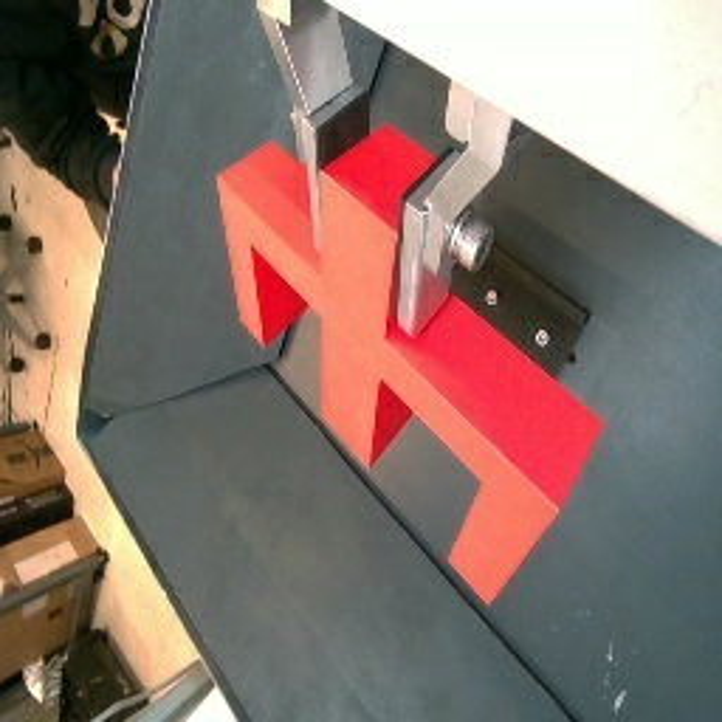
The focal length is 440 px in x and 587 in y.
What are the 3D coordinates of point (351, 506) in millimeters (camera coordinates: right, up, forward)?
(-2, -118, 474)

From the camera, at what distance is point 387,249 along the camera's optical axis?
0.122 meters

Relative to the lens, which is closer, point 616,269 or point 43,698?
point 616,269

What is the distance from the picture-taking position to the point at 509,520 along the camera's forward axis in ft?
0.442

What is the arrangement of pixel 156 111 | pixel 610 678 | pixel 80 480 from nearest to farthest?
pixel 610 678, pixel 156 111, pixel 80 480

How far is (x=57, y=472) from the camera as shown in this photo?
230.2cm

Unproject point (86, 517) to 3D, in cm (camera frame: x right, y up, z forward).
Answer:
(-136.7, -60.4, 223.3)

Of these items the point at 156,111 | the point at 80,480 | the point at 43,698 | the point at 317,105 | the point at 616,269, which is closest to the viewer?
the point at 317,105

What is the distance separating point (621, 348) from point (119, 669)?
2783 millimetres

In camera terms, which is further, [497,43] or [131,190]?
[131,190]

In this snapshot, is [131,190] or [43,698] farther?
[43,698]

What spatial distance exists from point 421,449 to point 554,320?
0.160 metres

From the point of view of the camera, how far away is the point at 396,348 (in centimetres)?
14.0

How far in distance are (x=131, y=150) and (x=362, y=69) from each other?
237mm

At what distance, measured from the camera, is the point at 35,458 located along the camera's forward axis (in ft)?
7.698

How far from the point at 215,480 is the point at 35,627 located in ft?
7.612

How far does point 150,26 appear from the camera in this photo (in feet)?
1.295

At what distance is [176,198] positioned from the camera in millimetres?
457

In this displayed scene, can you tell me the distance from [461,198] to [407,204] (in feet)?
0.043

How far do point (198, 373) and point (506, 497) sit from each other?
46.5cm

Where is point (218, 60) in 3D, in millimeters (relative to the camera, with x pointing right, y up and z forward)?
(-129, 216, 419)

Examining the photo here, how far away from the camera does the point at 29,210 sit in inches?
89.60

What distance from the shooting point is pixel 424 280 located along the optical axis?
0.124 m
